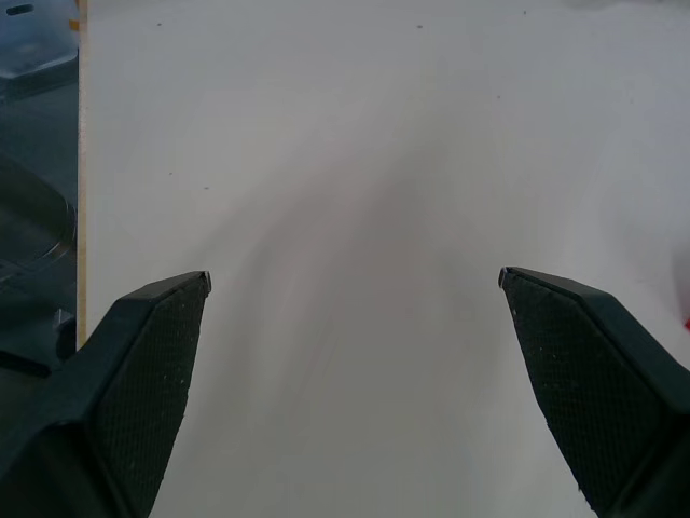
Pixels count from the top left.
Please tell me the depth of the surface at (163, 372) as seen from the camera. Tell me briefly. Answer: I'd estimate 73 mm.
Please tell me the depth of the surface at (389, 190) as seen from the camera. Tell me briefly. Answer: I'd estimate 213 mm.
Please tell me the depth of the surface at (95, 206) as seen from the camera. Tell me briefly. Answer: I'd estimate 188 mm.
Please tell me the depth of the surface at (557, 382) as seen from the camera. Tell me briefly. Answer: I'd estimate 78 mm.
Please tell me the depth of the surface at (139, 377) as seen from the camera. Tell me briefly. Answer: I'd estimate 65 mm.
